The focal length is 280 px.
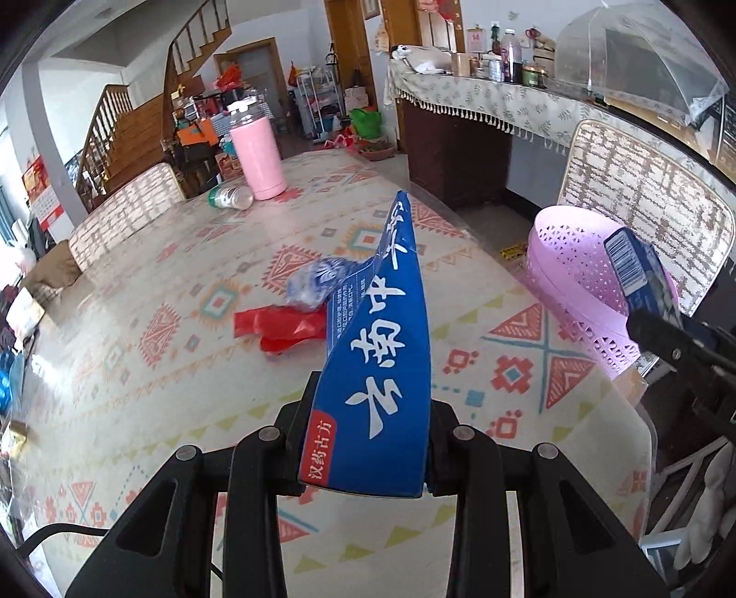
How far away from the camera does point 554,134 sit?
0.646 meters

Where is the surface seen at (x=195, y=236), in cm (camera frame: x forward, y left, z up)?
(41.8, 29.9, 12.1)

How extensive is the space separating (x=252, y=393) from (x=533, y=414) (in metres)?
0.213

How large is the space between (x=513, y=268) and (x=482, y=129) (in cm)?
141.2

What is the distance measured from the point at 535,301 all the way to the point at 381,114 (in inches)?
120.55

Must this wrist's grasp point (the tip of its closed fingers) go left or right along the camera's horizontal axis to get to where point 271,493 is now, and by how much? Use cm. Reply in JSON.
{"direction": "left", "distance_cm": 2.3}

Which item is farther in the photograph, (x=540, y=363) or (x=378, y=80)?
(x=378, y=80)

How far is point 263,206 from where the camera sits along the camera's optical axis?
43.3 centimetres

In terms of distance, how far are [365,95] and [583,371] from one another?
3.807 metres

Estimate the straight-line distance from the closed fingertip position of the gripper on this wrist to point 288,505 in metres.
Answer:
0.110

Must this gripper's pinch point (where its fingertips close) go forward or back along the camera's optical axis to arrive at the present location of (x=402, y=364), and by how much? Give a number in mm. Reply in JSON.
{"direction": "back", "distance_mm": 52}

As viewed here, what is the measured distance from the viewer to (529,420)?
0.527ft

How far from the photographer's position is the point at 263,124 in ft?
1.180

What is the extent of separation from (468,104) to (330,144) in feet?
6.036

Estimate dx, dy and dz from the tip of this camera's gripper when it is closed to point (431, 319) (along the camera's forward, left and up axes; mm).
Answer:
(101, -54, 23)

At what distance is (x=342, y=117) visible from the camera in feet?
10.444

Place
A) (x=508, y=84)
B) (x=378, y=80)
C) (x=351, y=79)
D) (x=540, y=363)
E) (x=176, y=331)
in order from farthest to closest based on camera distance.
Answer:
1. (x=351, y=79)
2. (x=378, y=80)
3. (x=508, y=84)
4. (x=176, y=331)
5. (x=540, y=363)

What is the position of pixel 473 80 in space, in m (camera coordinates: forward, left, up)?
(0.805, -0.425, 0.905)

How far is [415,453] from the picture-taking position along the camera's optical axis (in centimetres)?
6.6

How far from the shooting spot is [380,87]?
2.277 m

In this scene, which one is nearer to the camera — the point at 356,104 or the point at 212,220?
the point at 212,220

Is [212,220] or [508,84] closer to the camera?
[212,220]

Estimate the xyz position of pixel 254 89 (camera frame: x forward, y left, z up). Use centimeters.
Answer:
(217.8, 119.6, 229.8)

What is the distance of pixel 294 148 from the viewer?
10.439ft

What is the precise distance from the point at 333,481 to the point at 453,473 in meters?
0.032

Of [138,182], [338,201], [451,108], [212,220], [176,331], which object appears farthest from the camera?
[451,108]

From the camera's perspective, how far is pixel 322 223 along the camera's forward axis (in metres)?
0.361
